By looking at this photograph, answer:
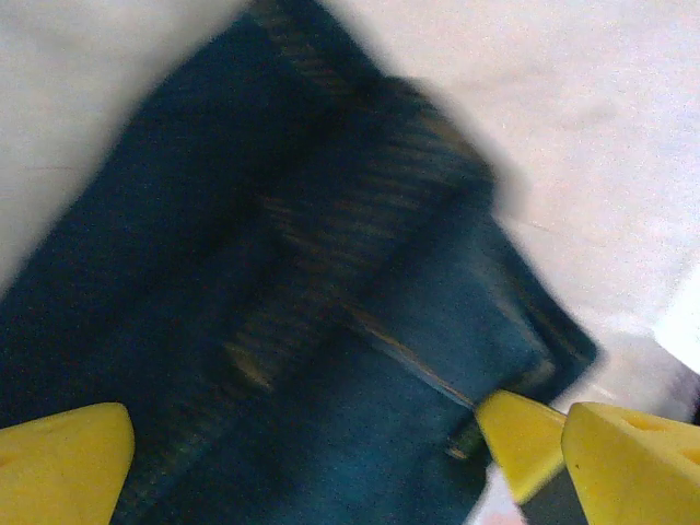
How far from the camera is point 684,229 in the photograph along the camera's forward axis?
0.346 meters

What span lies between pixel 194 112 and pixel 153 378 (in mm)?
66

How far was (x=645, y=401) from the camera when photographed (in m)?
0.505

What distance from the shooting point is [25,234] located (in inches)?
3.60

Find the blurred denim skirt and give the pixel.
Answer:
(328, 327)

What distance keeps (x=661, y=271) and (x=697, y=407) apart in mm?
366

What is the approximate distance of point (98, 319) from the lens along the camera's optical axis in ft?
0.342

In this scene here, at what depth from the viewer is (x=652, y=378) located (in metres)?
0.480

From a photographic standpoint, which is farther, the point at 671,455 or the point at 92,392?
the point at 92,392

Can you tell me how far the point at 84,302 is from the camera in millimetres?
101

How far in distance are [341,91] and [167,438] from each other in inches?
4.02

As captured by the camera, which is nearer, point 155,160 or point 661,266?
point 155,160

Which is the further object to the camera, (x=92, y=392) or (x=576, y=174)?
(x=576, y=174)

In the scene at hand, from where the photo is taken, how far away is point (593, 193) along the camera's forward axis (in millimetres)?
233

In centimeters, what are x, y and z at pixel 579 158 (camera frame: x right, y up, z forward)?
(11.6, 5.2, 21.1)

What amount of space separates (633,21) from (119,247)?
0.764ft

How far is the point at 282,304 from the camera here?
0.378 ft

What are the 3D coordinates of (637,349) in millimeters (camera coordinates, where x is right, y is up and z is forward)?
(277, -81, 402)
